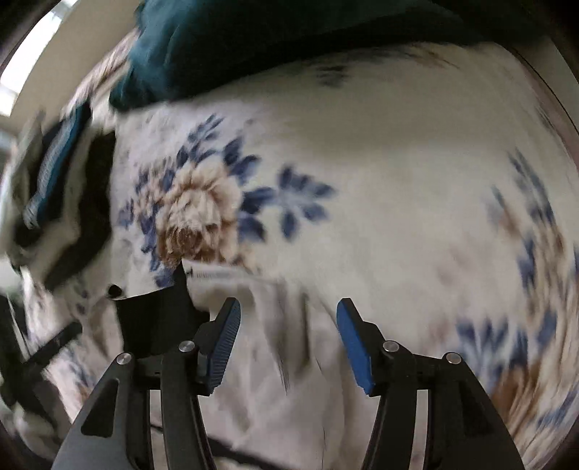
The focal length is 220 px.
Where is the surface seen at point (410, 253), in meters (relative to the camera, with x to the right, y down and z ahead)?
(0.076, 0.007, 0.125)

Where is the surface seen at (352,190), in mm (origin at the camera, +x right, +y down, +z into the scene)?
(42, -34, 139)

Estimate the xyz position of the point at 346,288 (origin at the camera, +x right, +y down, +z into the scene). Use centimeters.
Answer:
(3.6, 2.8, 13.3)

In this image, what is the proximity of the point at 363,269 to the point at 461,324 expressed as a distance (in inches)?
3.26

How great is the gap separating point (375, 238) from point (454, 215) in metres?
0.060

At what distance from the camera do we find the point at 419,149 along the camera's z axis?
12.7 cm

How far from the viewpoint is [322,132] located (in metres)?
0.150

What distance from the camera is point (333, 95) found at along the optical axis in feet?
0.502

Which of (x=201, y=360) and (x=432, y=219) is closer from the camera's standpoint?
(x=201, y=360)

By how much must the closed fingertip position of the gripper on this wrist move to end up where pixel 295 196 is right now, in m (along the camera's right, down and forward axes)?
(0.004, -0.067, 0.021)

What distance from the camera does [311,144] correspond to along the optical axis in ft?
0.498

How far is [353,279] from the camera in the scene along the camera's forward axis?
13.3 centimetres

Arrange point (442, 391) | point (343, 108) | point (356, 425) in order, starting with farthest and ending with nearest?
point (343, 108)
point (356, 425)
point (442, 391)

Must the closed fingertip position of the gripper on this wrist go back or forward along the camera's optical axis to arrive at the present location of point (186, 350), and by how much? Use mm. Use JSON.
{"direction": "back", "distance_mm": 58}

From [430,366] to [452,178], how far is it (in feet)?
0.406

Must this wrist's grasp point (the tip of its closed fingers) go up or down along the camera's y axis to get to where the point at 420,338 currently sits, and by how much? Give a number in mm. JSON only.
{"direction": "down", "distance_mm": 26}

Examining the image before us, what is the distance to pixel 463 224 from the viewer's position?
0.116 meters

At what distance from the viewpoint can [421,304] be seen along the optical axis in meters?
0.120

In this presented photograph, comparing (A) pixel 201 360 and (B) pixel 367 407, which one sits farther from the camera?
(B) pixel 367 407

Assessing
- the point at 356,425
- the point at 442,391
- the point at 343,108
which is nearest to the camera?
the point at 442,391

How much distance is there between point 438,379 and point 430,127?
0.530ft

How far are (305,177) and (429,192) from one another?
0.086 meters

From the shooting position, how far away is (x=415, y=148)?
128mm

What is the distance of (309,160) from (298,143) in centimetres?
1.9

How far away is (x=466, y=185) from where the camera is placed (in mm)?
117

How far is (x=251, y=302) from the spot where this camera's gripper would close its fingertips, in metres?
0.029
